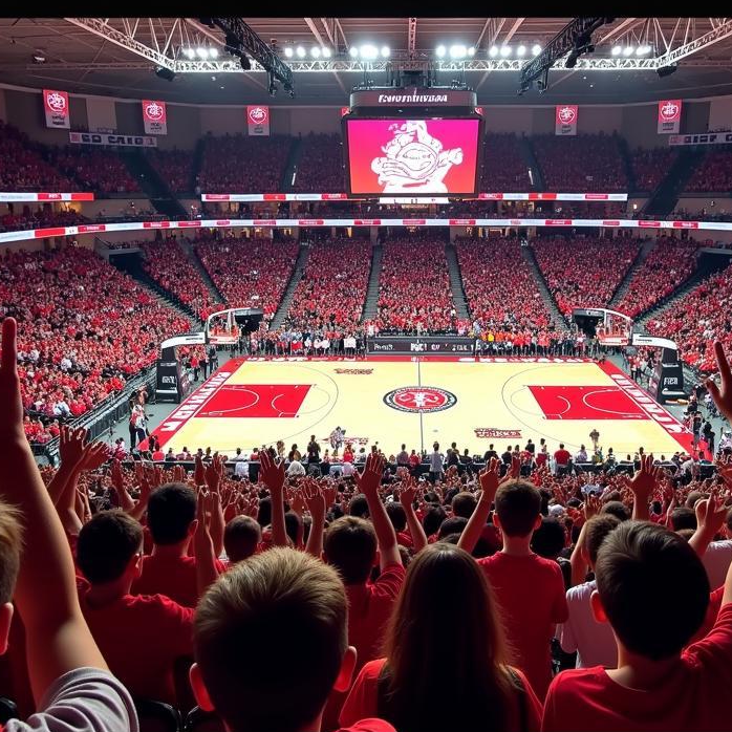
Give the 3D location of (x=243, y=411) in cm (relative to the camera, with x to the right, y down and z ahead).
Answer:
(-409, 154, 2385)

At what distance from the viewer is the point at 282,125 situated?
45.8m

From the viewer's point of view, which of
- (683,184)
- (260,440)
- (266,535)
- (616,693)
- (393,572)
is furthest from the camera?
(683,184)

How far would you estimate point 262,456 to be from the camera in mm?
4194

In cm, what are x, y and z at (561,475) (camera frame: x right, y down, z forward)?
(449, 251, 1572)

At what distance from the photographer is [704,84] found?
35808 millimetres

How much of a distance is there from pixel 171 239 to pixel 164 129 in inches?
241

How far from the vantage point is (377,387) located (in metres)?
26.4

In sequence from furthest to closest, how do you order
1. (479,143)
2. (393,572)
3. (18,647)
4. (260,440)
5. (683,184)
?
(683,184) > (479,143) > (260,440) > (393,572) > (18,647)

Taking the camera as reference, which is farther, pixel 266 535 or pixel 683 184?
pixel 683 184

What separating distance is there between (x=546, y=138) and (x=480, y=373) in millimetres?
23269

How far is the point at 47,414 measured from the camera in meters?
19.6

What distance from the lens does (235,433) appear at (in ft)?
70.8

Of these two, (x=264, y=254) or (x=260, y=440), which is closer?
(x=260, y=440)

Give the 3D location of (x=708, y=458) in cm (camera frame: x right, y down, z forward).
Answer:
(916, 248, 1810)

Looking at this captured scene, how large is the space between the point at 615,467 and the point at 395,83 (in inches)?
793

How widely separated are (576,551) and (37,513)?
140 inches

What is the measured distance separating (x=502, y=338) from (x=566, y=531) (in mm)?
24084

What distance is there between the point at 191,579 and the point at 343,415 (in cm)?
1885

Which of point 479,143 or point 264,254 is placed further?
point 264,254

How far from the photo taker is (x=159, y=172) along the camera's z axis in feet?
140

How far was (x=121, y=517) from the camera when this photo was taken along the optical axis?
3232 millimetres

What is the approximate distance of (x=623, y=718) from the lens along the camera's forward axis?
175cm
